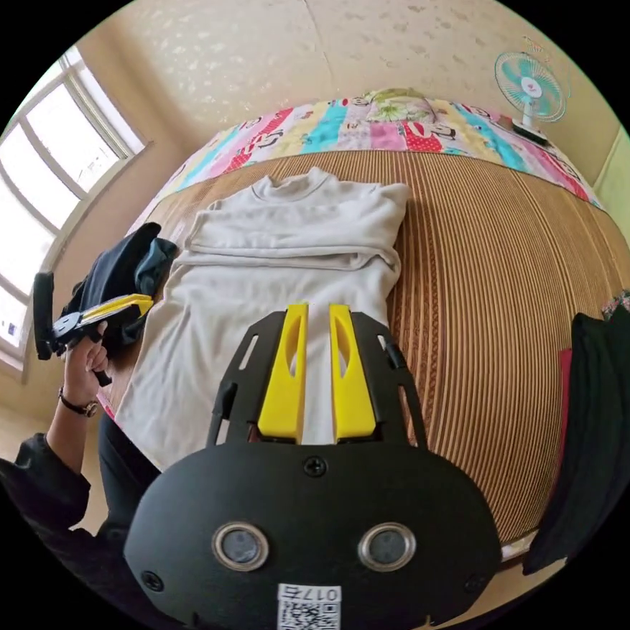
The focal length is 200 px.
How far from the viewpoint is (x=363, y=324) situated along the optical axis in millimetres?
102

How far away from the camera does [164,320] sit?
32.1cm

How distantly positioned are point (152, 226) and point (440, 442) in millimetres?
767

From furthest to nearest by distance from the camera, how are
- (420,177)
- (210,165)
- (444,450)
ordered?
(210,165) → (420,177) → (444,450)

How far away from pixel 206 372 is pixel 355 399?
10.48 inches

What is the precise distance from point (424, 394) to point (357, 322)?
0.170m

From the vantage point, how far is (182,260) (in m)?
0.354

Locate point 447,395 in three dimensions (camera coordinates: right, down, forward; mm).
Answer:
(153, 93, 196)

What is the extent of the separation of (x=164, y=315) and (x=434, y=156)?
2.317 feet

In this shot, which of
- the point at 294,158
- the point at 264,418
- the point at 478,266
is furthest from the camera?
the point at 294,158

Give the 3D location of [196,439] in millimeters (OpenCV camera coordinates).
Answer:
(-168, 180, 229)

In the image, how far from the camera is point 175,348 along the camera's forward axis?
0.960 ft

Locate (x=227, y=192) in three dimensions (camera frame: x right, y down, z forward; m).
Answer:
(-0.252, -0.350, 0.489)

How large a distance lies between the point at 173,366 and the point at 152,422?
0.111 metres

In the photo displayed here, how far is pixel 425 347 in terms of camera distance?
0.735 feet

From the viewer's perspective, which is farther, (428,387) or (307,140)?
(307,140)

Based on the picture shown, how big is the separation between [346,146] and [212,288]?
0.524 m

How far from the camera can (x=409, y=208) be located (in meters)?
0.309

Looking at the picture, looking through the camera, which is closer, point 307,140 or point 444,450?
point 444,450

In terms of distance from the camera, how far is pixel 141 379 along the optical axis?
293 millimetres

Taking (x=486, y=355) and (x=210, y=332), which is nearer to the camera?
(x=486, y=355)

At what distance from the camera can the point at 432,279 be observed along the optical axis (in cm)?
25.3

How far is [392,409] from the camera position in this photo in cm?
6.4
